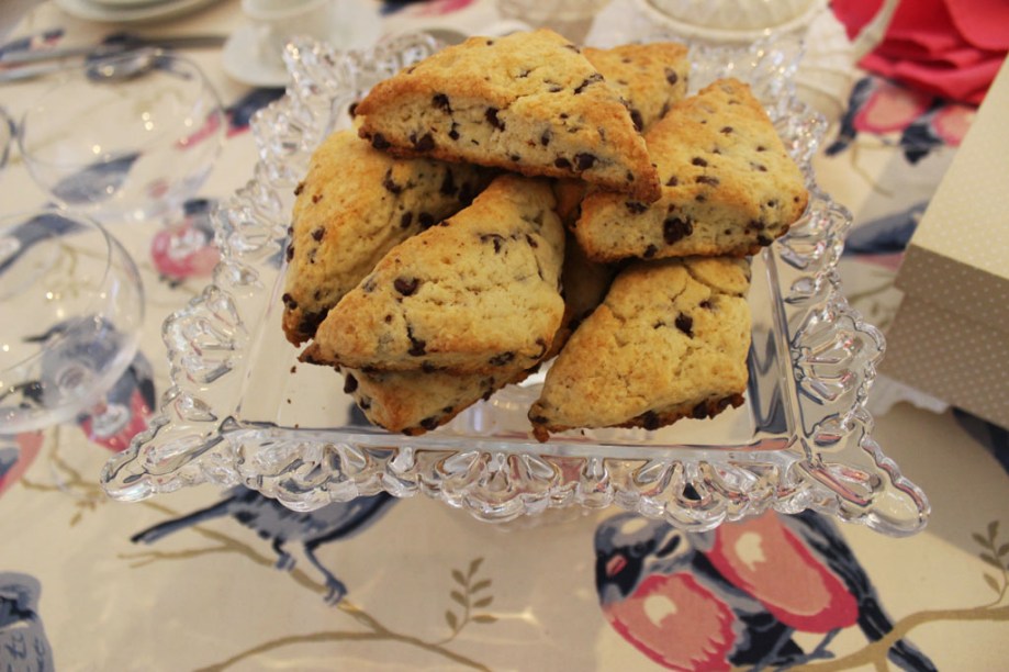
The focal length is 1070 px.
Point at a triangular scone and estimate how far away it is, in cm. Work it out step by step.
Pixel: (512, 113)
Opposite edges: (373, 89), (641, 137)
Apparent span = sqrt((641 - 373)^2 + (137 - 89)^2) = 272 px
Physical span: about 9.6 cm
Depth = focal length * physical span / apparent span = 1070 * 9.6 / 272 = 37.8 cm
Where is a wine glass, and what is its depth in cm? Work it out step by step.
Pixel: (125, 137)
Opposite edges: (22, 155), (224, 118)
Apparent span = sqrt((224 - 22)^2 + (155 - 118)^2) = 205 px
Physical span: about 11.0 cm
Depth = focal length * physical span / apparent span = 1070 * 11.0 / 205 = 57.4 cm
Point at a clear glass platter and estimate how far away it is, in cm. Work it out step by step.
Pixel: (491, 443)
Opposite edges: (168, 344), (866, 390)
Apparent span = sqrt((866 - 168)^2 + (390 - 344)^2) = 700 px
Physical span: about 24.5 cm
Depth = focal length * physical span / apparent span = 1070 * 24.5 / 700 = 37.5 cm
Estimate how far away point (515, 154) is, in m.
0.375
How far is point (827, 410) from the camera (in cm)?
36.7
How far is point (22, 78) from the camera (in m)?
0.626
